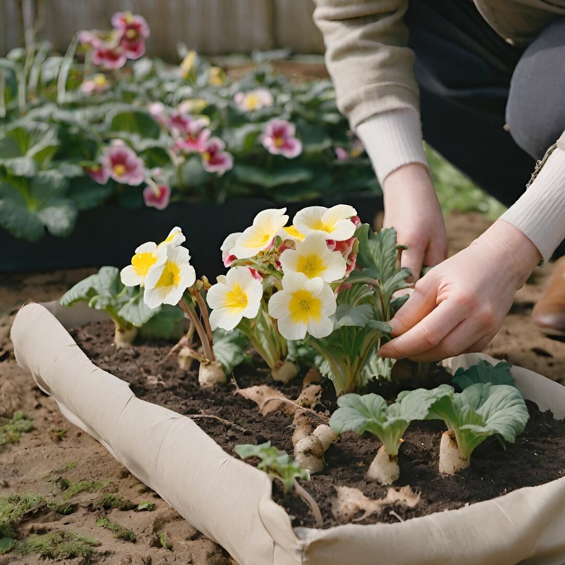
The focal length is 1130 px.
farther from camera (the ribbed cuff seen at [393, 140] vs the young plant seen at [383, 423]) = ribbed cuff
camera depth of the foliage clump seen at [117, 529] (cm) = 108.3
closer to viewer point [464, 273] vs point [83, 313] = point [464, 273]
